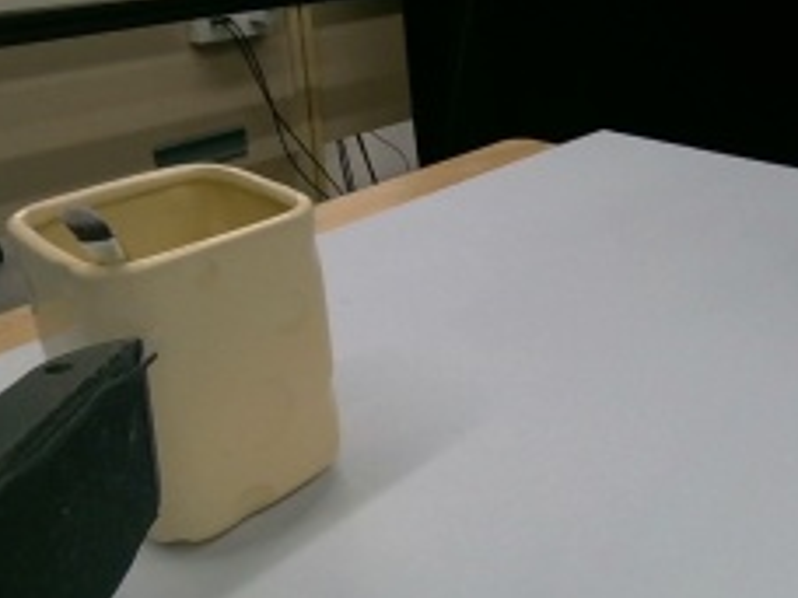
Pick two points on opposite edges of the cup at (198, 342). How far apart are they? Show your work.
Real size ≈ 13.0 cm
Edge pixels: (142, 175), (255, 513)
Size in the image = √((255 − 142)² + (513 − 175)²) = 356 px
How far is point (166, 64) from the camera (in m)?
1.456
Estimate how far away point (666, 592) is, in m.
0.240
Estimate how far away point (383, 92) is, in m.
1.847
